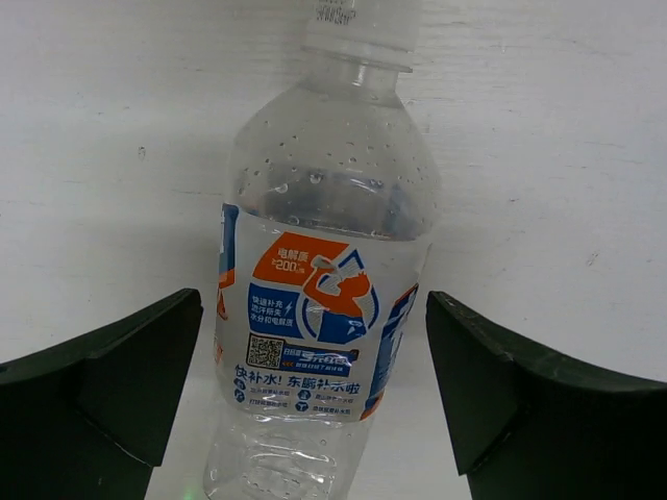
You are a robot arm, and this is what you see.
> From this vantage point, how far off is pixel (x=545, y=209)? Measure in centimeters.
17.0 cm
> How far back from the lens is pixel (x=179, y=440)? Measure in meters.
0.237 m
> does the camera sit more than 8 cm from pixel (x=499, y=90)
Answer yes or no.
Yes
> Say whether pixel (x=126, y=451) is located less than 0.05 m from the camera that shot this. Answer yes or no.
No
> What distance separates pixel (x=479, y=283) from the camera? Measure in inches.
7.4 in
